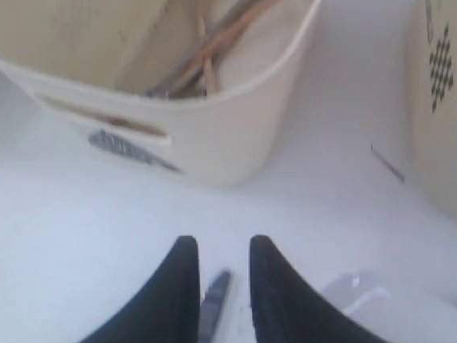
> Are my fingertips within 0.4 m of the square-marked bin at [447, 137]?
yes
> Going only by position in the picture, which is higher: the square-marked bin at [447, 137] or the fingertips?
the square-marked bin at [447, 137]
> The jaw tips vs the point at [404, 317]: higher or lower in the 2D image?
higher
